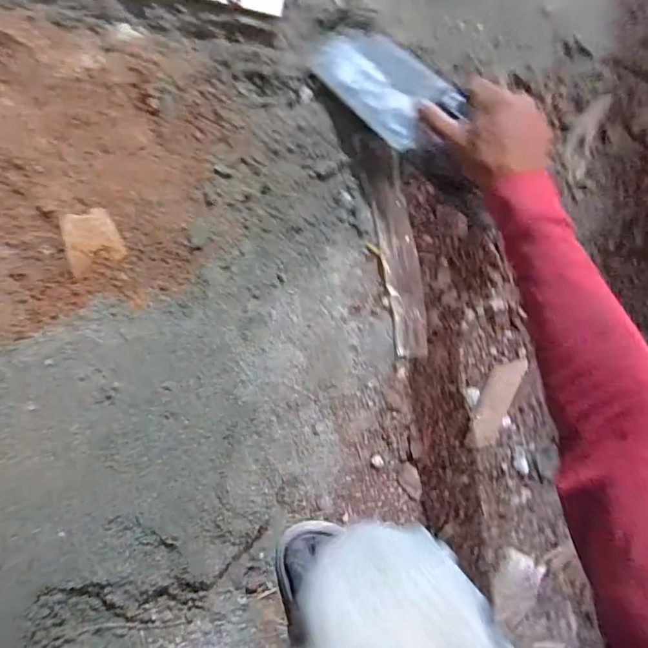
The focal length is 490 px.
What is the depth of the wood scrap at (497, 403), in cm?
65.5
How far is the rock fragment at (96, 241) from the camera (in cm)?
56.4
